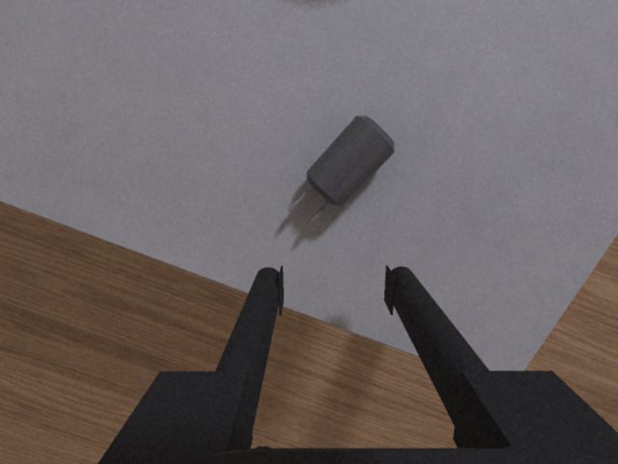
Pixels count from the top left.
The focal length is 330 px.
Q1. Is the plug at pixel [348, 162] nearer to the point the photo was taken from than the spot at pixel [2, 255]? (Y/N)
A1. Y

Q2. From the camera's point of view, is the spot at pixel [238, 105] more than 0.3 m away? (Y/N)
A2. N

Q3. How far is the spot at pixel [120, 55] from me, looking through this camera, in meters?
A3. 0.172

Q4. How far are the plug at pixel [348, 162] and the spot at pixel [167, 101] from each other, in meters?
A4. 0.105

Q5. Estimate how far from the lens the spot at pixel [167, 101] is. (in meters)
A5. 0.177

Q6. Is the spot at pixel [300, 417] in excess of 2 m from the lens? (Y/N)
A6. N

Q7. Figure out whether the spot at pixel [238, 254] or the spot at pixel [123, 404] is nearer the camera.
A7. spot at pixel [238, 254]

Q8. I need the actual distance from the spot at pixel [2, 255] to the spot at pixel [120, 55], not the on-screen one. (in meters)
A8. 1.037

